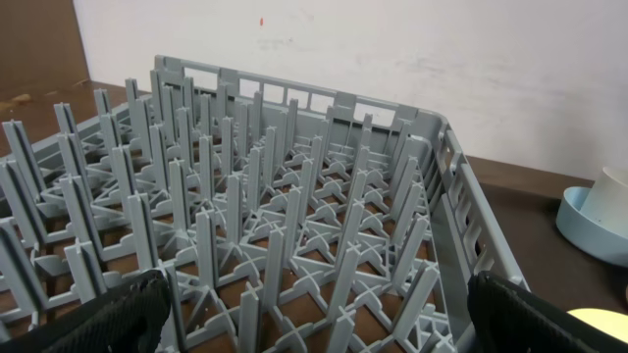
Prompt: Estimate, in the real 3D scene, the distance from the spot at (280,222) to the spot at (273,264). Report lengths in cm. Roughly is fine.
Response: That's roughly 11 cm.

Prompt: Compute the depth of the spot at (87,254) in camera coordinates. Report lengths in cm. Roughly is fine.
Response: Maybe 19 cm.

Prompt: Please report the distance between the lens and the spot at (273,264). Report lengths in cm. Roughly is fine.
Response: Roughly 23 cm from the viewpoint.

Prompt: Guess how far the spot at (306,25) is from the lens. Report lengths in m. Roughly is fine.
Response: Roughly 0.53 m from the viewpoint.

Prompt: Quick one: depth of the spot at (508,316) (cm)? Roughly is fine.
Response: About 7 cm.

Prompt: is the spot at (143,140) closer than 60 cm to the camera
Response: Yes.

